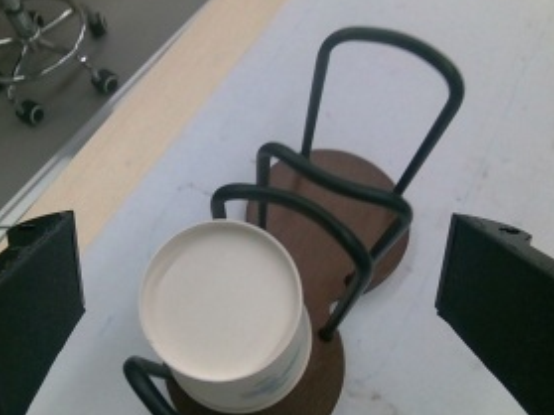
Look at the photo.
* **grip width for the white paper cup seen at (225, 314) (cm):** 5.1
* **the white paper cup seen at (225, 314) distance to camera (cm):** 14.1
